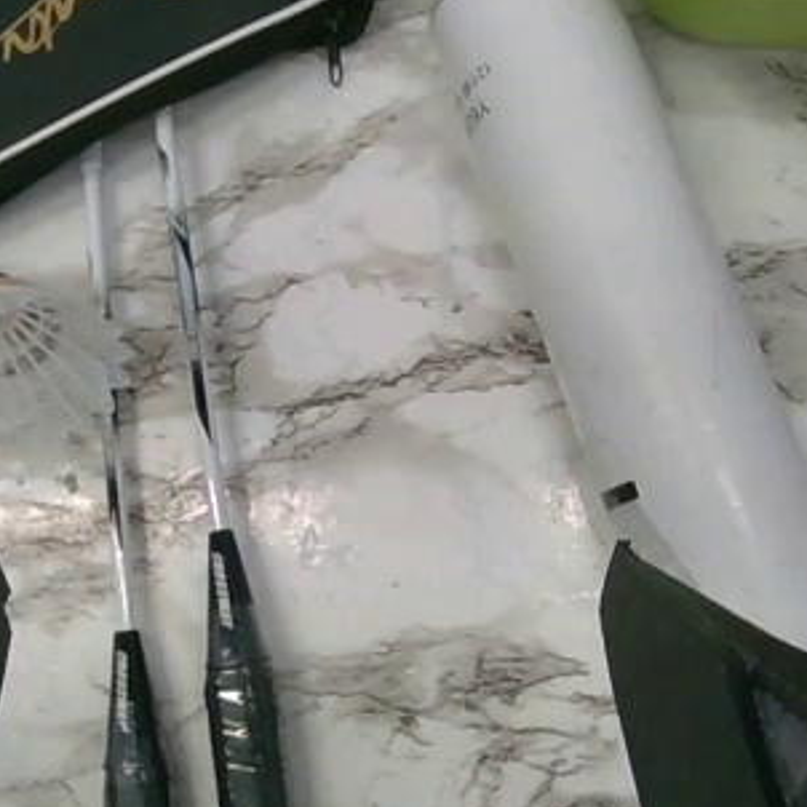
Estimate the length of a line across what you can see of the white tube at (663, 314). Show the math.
Actual size ≈ 6.3 cm
Opposite edges: (551, 359), (735, 286)
Size in the image = √((735 - 551)² + (359 - 286)²) = 198 px
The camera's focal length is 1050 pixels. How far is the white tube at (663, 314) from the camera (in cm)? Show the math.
Depth = focal length · actual size / size in the image = 1050 · 6.3 / 198 = 33.4 cm
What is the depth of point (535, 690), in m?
0.376
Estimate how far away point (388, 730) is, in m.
0.381
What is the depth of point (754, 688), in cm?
9.5
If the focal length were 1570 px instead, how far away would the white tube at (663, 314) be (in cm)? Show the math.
Depth = focal length · actual size / size in the image = 1570 · 6.3 / 198 = 50.0 cm
